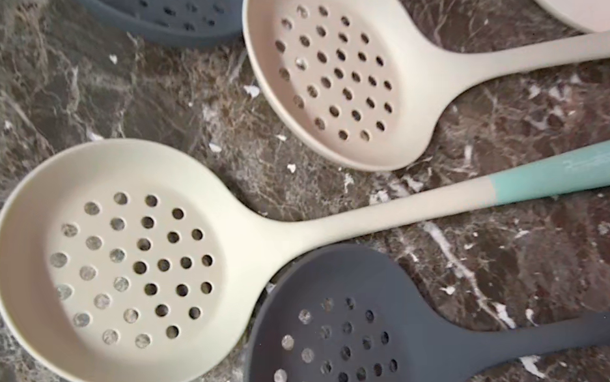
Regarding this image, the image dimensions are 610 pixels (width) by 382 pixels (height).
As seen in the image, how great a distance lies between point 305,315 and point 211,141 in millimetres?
107

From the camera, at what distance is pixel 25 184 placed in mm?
179

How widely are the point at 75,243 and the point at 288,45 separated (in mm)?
122

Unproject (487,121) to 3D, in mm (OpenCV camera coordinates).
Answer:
(97, -33, 232)

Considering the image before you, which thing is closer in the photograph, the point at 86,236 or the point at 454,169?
the point at 86,236

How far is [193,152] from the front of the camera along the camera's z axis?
0.783ft

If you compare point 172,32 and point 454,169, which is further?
point 454,169

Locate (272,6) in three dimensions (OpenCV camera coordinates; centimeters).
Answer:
(-1.3, -7.3, 20.7)

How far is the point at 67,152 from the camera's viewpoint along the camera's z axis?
0.191 m

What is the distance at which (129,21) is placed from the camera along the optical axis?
7.76 inches

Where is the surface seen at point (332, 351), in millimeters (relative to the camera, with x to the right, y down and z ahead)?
(12, 63, 176)

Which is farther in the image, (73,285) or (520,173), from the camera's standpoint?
(520,173)

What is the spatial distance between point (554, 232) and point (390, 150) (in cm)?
9.3

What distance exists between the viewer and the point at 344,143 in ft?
0.675

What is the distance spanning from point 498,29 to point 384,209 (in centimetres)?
11.9

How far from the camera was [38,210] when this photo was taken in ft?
0.604

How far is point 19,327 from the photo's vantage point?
161mm

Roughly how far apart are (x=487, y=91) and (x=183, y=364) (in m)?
0.198

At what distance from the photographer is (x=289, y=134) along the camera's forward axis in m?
0.239

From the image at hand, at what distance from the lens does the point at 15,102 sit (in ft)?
0.833

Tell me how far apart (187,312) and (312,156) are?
0.314 ft
